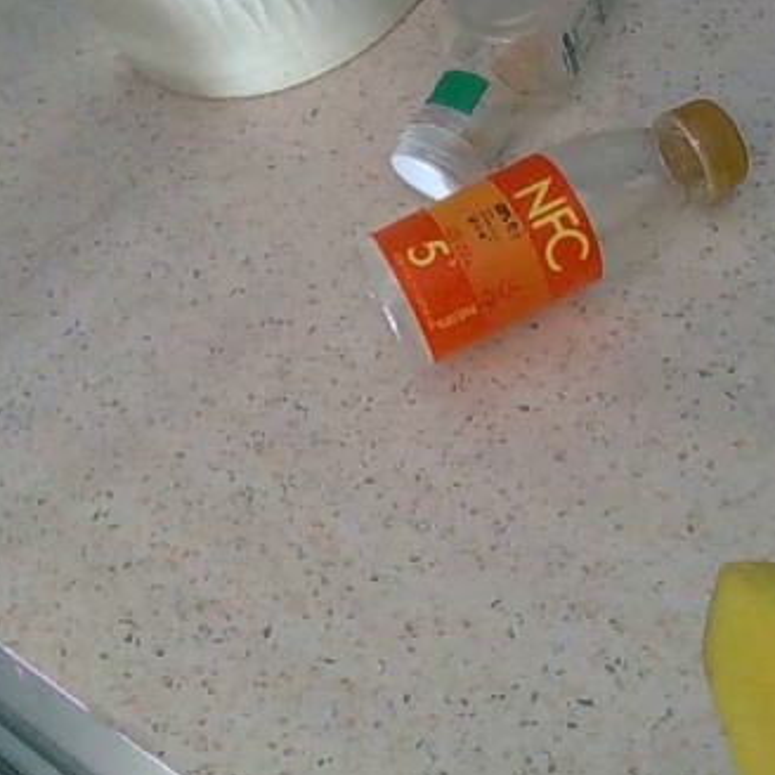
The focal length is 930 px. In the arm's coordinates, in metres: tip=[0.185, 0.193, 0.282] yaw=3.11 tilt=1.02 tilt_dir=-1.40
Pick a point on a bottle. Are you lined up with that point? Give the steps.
Bottle: pixel (471, 265)
Going straight down, the gripper lands at: (589, 747)
Gap right in the picture ~ -0.014 m
Gap up in the picture ~ 0.159 m
Picture right, in the arm's axes = (cos(yaw), sin(yaw)) = (cos(3.11), sin(3.11)) = (-1.000, 0.032)
Picture up, in the arm's axes = (-sin(yaw), cos(yaw)) = (-0.032, -1.000)
Move = gap right * picture right + gap up * picture up = -0.014 * (-1.000, 0.032) + 0.159 * (-0.032, -1.000) = (0.009, -0.159) m
Target = tip + move = (0.185, 0.193) + (0.009, -0.159) = (0.194, 0.034) m
Length of the move = sqrt(0.009**2 + (-0.159)**2) = 0.159 m
Lined up (within 0.02 m)? 0.159 >= 0.02, so no
